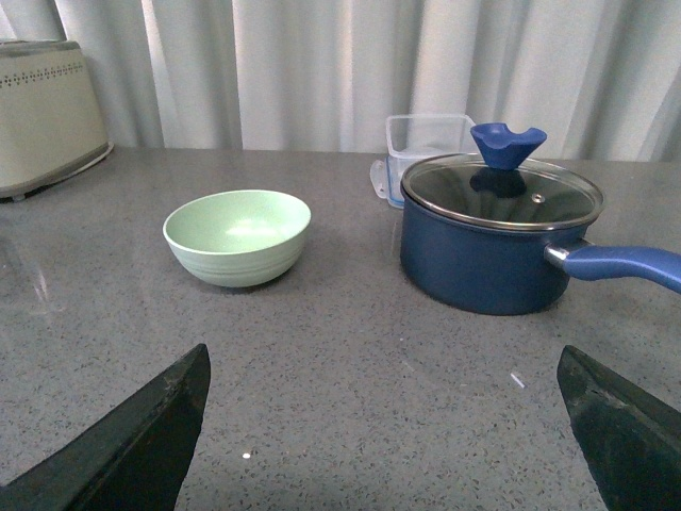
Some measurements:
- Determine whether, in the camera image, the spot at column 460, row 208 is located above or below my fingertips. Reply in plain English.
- The spot at column 460, row 208 appears above the fingertips in the camera image.
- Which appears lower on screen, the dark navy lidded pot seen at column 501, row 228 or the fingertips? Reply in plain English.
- In the picture, the fingertips appear lower than the dark navy lidded pot seen at column 501, row 228.
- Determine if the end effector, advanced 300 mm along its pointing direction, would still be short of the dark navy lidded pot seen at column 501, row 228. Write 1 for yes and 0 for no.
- 0
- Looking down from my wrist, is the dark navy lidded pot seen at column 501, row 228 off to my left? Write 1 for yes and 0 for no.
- 0
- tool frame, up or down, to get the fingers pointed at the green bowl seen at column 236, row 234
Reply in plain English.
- In the tool frame, pointing straight at the green bowl seen at column 236, row 234 requires the gripper to move down.
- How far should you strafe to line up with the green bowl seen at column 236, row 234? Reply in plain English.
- I need to move sideways to line up with the green bowl seen at column 236, row 234, and the move is 121 mm left.
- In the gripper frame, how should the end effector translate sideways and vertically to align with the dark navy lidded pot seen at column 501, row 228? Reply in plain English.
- To line the gripper up with the dark navy lidded pot seen at column 501, row 228 in its own frame, it should move 109 mm right and 65 mm down.
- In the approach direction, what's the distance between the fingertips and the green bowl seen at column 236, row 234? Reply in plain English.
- The approach depth from the fingertips to the green bowl seen at column 236, row 234 is about 330 mm.
